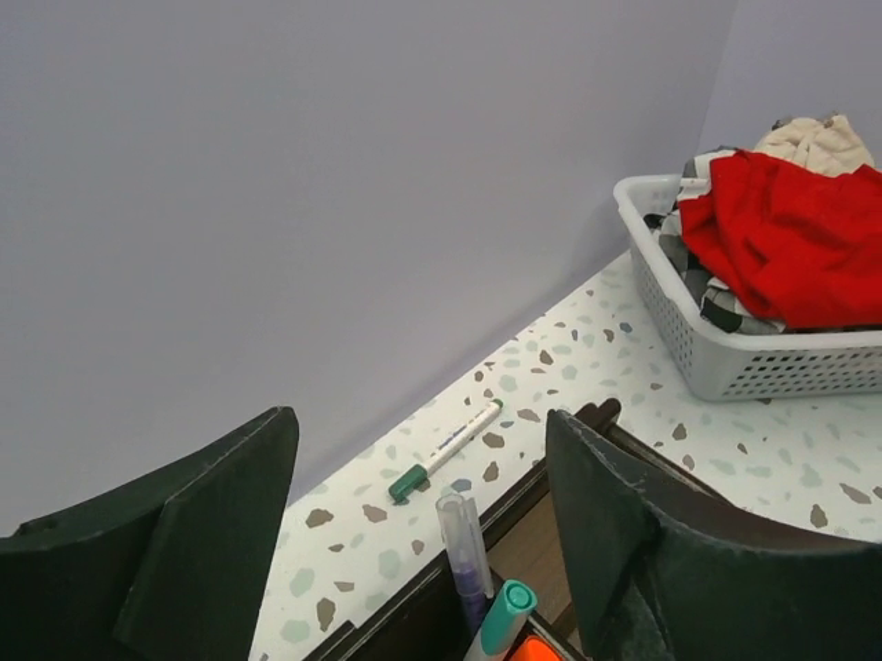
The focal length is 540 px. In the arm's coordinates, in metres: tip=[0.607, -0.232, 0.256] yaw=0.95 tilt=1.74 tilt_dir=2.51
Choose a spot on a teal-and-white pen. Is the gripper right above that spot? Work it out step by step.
Teal-and-white pen: at (418, 474)
Going straight down, the gripper lands at: (444, 597)
Offset right in the image ≈ -0.028 m
Offset up in the image ≈ 0.152 m
Image right, in the arm's axes = (cos(yaw), sin(yaw)) = (cos(0.95), sin(0.95)) = (0.582, 0.813)
Image up, in the arm's axes = (-sin(yaw), cos(yaw)) = (-0.813, 0.582)
Move = offset right · image right + offset up · image up = -0.028 · (0.582, 0.813) + 0.152 · (-0.813, 0.582) = (-0.140, 0.066) m
Goal = tip + move = (0.607, -0.232) + (-0.140, 0.066) = (0.467, -0.166) m
Length of the move = √((-0.140)² + 0.066²) = 0.155 m
Lined up (within 0.02 m)? 0.155 ≥ 0.02, so no
